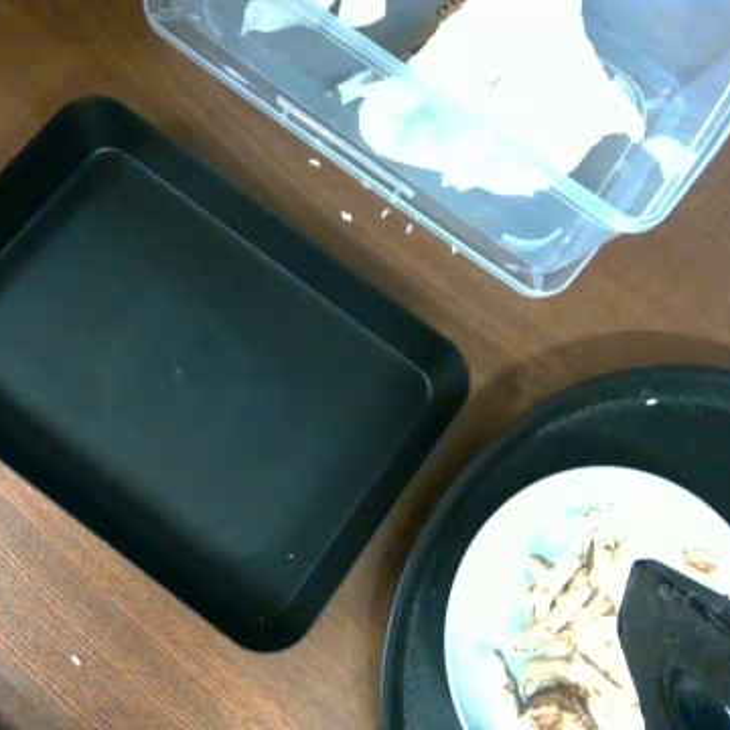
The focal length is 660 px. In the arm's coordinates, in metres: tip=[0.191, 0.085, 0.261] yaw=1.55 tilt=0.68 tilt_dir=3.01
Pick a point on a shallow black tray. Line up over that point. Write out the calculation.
Shallow black tray: pixel (213, 394)
Where the gripper would land: (259, 537)
Offset right in the image ≈ -0.028 m
Offset up in the image ≈ 0.078 m
Image right, in the arm's axes = (cos(yaw), sin(yaw)) = (cos(1.55), sin(1.55)) = (0.021, 1.000)
Image up, in the arm's axes = (-sin(yaw), cos(yaw)) = (-1.000, 0.021)
Move = offset right × image right + offset up × image up = -0.028 × (0.021, 1.000) + 0.078 × (-1.000, 0.021) = (-0.079, -0.026) m
Target = tip + move = (0.191, 0.085) + (-0.079, -0.026) = (0.112, 0.059) m
Distance to move = √((-0.079)² + (-0.026)²) = 0.083 m
Lined up before the move (within 0.02 m)? 0.083 ≥ 0.02, so no
